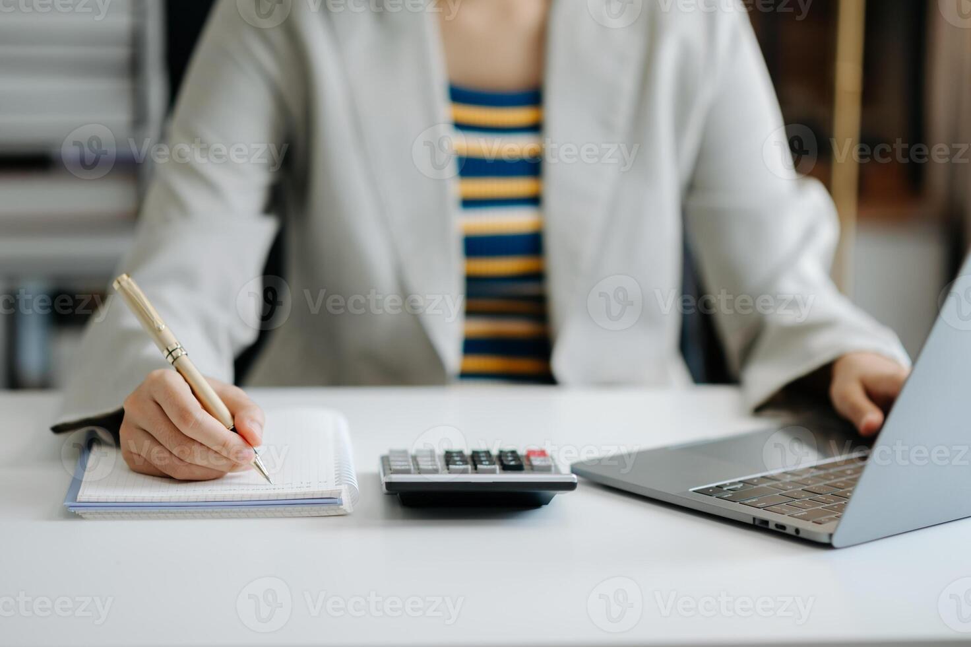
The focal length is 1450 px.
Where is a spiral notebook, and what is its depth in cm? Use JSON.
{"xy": [283, 451], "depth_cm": 81.0}
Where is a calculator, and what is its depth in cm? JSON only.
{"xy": [474, 477], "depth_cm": 73.7}
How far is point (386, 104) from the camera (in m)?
1.202
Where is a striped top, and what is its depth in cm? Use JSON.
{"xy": [503, 234], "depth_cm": 124.0}
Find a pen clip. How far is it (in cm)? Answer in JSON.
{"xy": [139, 301], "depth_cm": 77.9}
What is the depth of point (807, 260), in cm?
119.6
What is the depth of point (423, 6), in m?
1.199
